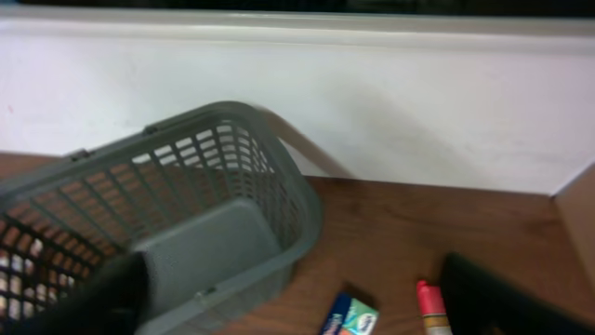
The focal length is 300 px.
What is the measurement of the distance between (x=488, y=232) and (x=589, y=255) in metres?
0.18

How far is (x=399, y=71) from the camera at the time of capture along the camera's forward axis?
502 millimetres

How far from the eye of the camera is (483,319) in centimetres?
7.9

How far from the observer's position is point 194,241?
625mm

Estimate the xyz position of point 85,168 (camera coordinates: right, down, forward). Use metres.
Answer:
(-0.322, 0.005, 0.460)

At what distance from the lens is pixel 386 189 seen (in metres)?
0.73

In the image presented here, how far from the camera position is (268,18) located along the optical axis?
490mm

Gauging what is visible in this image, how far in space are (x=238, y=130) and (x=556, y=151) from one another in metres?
0.63

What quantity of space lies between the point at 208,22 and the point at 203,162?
0.792ft

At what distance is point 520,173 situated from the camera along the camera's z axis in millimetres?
660

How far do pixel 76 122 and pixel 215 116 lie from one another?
0.42 meters

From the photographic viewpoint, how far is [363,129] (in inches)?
24.22

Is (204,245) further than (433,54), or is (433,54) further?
(204,245)

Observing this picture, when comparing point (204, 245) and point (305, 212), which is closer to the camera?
point (305, 212)

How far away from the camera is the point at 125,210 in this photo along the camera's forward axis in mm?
552

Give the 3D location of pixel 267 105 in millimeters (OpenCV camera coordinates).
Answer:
(-54, -119, 597)

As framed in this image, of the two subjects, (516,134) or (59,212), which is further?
(516,134)

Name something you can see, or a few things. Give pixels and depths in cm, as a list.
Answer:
- white wall [418, 112]: 56.5 cm
